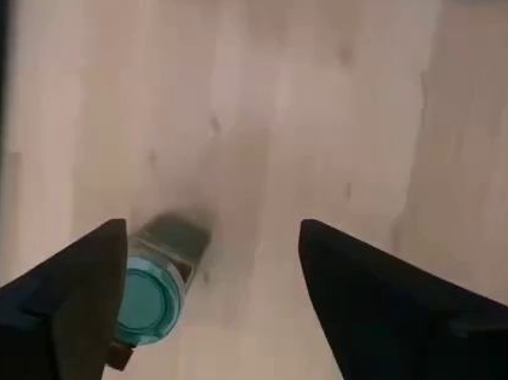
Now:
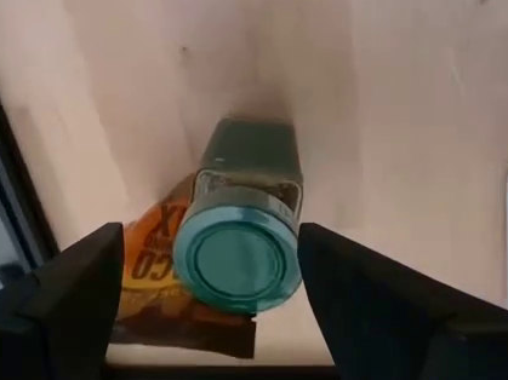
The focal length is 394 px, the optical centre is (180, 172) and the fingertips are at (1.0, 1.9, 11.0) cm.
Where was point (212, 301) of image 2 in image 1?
[116, 328]
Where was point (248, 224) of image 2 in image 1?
[154, 278]
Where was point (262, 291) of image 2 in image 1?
[146, 328]
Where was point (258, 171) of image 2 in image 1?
[173, 251]
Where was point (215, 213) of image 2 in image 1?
[138, 261]
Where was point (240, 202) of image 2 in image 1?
[155, 262]
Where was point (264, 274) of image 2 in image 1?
[151, 315]
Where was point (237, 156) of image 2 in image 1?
[161, 236]
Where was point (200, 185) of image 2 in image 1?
[132, 246]
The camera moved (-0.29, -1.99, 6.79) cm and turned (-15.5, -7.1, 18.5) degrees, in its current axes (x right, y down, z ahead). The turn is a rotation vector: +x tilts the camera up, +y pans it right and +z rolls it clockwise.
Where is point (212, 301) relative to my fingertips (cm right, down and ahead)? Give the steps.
Same point in image 1: (116, 328)
Lens distortion: small
Corrected for the turn = (116, 328) rotated by (15.5, 7.1, -18.5) degrees = (200, 219)
Disparity in y = 219 - 301 = -82 px
Pixels from centre = 219 - 172 = 47 px
Depth = (focal length * move down - pixels from centre * move ahead) / disparity = (394 * (-1.99) - 47 * 6.79) / (-82) = (-784.06 - 319.13) / (-82) = -1103.19 / (-82) = 13.5 cm
Right of the camera = (x - centre x) * depth / focal length = (212 - 180) * 13.5 / 394 = 1.1 cm
Down from the camera = (y - centre y) * depth / focal length = (301 - 172) * 13.5 / 394 = 4.4 cm
Offset = (right, down, depth) - fingertips = (1.1, 4.4, 13.5) - (1.0, 1.9, 11.0) = (0.1, 2.5, 2.5) cm
Is that point where the fingertips would close? no
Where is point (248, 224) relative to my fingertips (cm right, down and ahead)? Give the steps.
Same point in image 1: (154, 278)
Lens distortion: small
Corrected for the turn = (154, 278) rotated by (15.5, 7.1, -18.5) degrees = (219, 166)
Disparity in y = 166 - 224 = -58 px
Pixels from centre = 166 - 172 = -6 px
Depth = (focal length * move down - pixels from centre * move ahead) / disparity = (394 * (-1.99) - (-6) * 6.79) / (-58) = (-784.06 - (-40.74)) / (-58) = -743.32 / (-58) = 12.8 cm
Right of the camera = (x - centre x) * depth / focal length = (248 - 180) * 12.8 / 394 = 2.2 cm
Down from the camera = (y - centre y) * depth / focal length = (224 - 172) * 12.8 / 394 = 1.7 cm
Offset = (right, down, depth) - fingertips = (2.2, 1.7, 12.8) - (1.0, 1.9, 11.0) = (1.2, -0.2, 1.8) cm
Is that point where the fingertips would close? no
